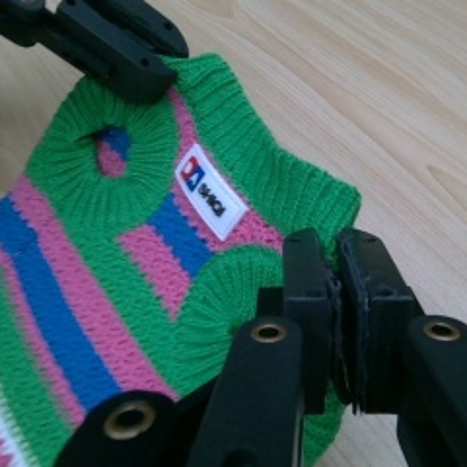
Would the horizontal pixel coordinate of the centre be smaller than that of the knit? no
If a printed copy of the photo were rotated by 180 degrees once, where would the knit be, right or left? right
